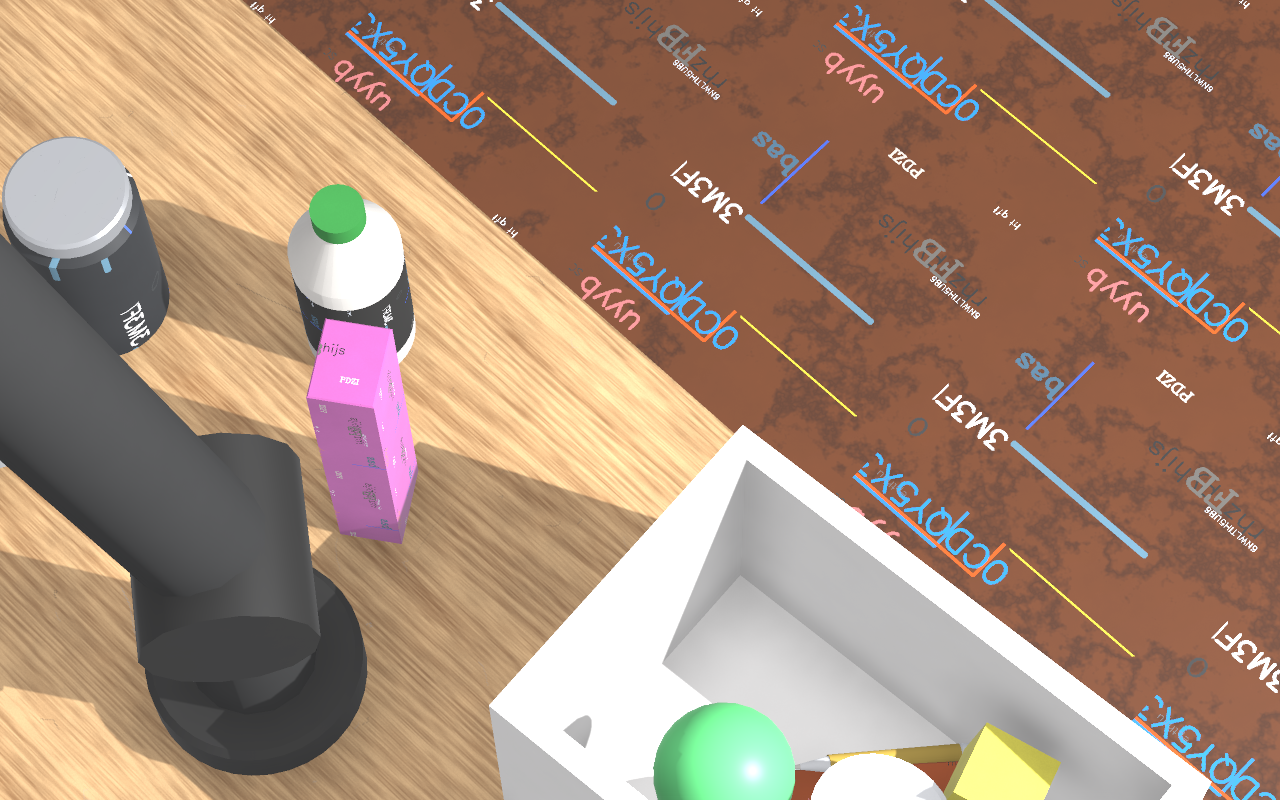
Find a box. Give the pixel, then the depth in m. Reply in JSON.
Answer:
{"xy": [363, 430], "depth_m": 1.704}

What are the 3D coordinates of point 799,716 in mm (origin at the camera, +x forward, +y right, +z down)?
(1802, 88, 175)

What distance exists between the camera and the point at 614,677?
1746 millimetres

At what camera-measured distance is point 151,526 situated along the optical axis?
152.0cm

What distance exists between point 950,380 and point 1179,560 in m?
0.240

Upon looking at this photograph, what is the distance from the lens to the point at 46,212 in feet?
5.831

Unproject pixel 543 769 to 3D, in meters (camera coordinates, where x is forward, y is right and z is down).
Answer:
(1.654, -0.049, 0.188)

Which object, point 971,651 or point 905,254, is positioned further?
point 905,254

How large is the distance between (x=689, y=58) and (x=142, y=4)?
90.6 cm

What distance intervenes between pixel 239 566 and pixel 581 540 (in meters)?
0.297

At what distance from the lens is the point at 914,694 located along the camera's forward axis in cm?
178.2

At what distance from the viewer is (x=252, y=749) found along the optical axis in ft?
5.787

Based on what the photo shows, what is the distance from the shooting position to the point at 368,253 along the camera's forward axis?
5.855ft

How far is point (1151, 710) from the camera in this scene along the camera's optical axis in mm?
2584

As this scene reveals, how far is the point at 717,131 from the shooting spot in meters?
2.800

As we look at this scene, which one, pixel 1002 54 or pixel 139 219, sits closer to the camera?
pixel 139 219

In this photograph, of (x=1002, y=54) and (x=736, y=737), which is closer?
(x=736, y=737)

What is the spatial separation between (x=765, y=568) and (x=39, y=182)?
451mm
